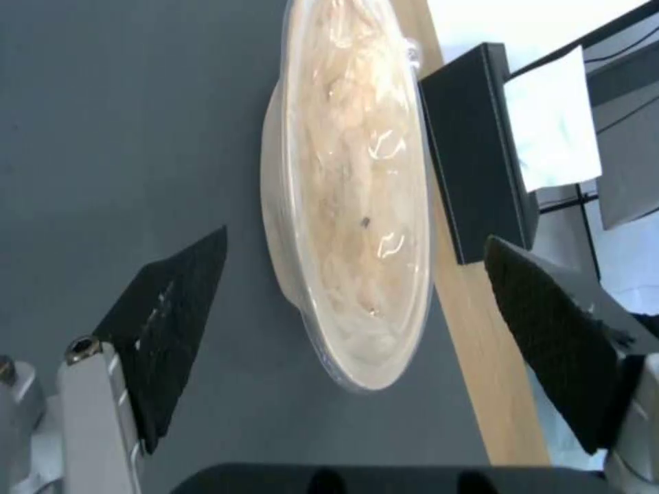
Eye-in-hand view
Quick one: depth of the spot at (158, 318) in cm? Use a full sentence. Relative to the camera, the spot at (158, 318) sits at a depth of 8.3cm.
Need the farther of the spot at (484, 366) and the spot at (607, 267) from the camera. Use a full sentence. Given the spot at (484, 366) and the spot at (607, 267), the farther one from the lens is the spot at (607, 267).
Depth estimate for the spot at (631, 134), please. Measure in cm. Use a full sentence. The scene depth at the spot at (631, 134) is 138.2cm.
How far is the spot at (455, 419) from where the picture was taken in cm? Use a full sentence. Relative to the camera, the spot at (455, 419) sits at a depth of 38.4cm.
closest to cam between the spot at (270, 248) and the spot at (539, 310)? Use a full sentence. When the spot at (270, 248) and the spot at (539, 310) are compared by distance to the camera, the closer is the spot at (539, 310).
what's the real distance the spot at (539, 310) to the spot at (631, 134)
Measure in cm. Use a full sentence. Between the spot at (539, 310) and the spot at (631, 134), the distance is 180.0cm.
